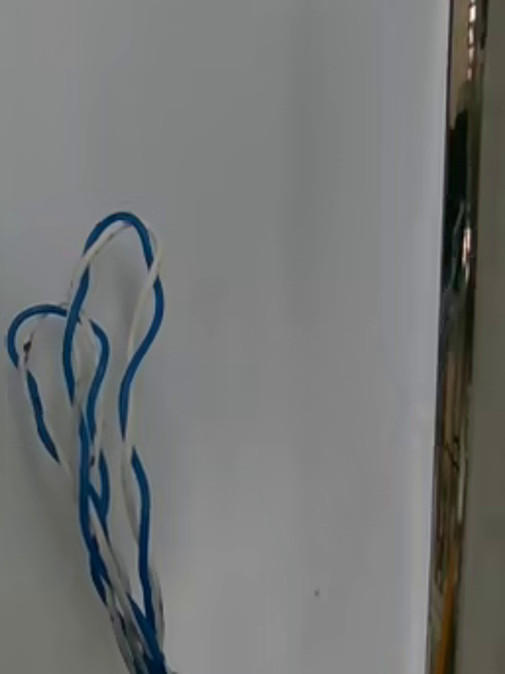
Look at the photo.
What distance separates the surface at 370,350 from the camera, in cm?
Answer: 12.8 centimeters, roughly.
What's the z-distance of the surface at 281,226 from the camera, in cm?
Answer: About 12.2 centimeters from the camera.
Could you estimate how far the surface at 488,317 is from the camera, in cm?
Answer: Approximately 12.6 centimeters.
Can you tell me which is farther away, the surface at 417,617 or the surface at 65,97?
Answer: The surface at 417,617 lies farther out.
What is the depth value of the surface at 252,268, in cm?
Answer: Approximately 12.2 centimeters.
